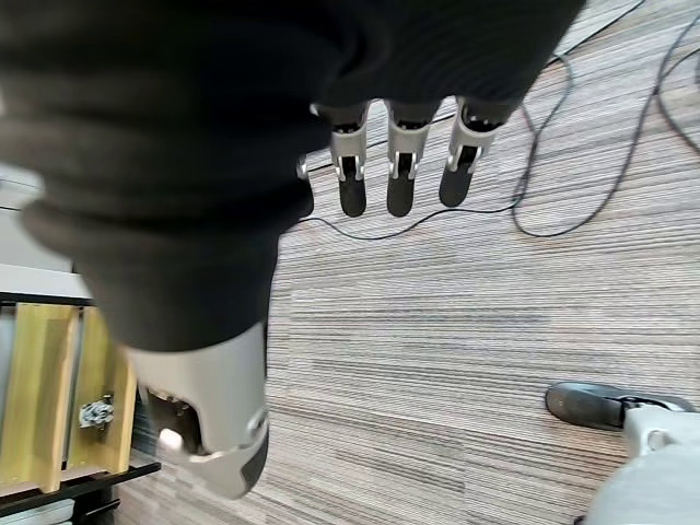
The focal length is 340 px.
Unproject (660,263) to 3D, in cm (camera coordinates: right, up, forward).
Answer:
(48.3, 2.2, 50.7)

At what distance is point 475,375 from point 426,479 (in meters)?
0.222

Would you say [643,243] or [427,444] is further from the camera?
[427,444]

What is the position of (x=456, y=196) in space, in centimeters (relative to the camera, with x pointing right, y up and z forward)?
(6.6, 4.4, 18.4)

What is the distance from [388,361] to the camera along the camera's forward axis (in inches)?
28.49

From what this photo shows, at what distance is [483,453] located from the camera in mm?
601

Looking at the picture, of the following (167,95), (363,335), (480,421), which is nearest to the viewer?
(167,95)

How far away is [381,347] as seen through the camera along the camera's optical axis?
2.422 feet

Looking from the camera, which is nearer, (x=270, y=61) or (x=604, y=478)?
(x=270, y=61)

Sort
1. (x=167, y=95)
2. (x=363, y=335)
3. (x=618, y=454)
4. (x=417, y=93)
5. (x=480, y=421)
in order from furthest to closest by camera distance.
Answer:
(x=363, y=335)
(x=480, y=421)
(x=618, y=454)
(x=417, y=93)
(x=167, y=95)

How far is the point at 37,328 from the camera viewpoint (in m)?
1.013

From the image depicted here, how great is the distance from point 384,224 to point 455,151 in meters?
0.621

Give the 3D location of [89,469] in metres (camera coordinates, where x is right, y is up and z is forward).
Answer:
(-0.759, -0.595, 1.057)

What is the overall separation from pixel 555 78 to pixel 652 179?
24.9 cm

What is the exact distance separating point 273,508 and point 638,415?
77.6 centimetres

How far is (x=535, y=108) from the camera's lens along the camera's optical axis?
0.632m

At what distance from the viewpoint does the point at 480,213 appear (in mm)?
656

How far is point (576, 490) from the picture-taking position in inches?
20.65

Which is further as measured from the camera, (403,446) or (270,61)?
(403,446)

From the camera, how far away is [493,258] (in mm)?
632

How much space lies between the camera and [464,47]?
0.063m

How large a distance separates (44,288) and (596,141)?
4.831 feet

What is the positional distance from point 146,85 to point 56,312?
129.3 centimetres
